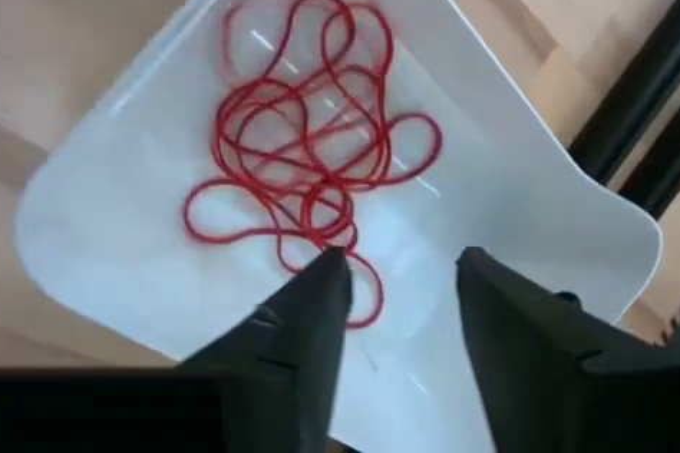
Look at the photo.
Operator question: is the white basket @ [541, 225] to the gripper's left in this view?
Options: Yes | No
No
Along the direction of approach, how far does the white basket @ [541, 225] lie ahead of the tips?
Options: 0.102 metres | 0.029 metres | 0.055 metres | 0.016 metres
0.102 metres
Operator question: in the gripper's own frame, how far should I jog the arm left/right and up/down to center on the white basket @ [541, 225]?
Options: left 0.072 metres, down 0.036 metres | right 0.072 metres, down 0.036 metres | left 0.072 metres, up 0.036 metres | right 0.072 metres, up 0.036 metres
right 0.072 metres, down 0.036 metres
